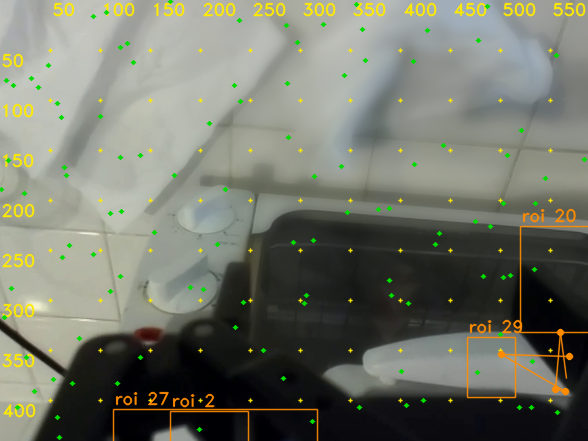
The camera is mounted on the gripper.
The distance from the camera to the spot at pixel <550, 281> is 5.6 in.
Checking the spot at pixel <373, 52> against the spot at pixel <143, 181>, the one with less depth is the spot at pixel <373, 52>.
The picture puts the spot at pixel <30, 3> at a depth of 13.0 in.
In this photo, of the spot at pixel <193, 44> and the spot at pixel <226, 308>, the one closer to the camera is the spot at pixel <226, 308>.
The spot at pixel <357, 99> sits 12.3 in from the camera.
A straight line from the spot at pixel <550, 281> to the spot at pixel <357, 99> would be 7.8 in long.
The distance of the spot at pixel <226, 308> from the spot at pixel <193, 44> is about 10.4 in.
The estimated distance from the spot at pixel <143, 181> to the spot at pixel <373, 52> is 7.7 in.
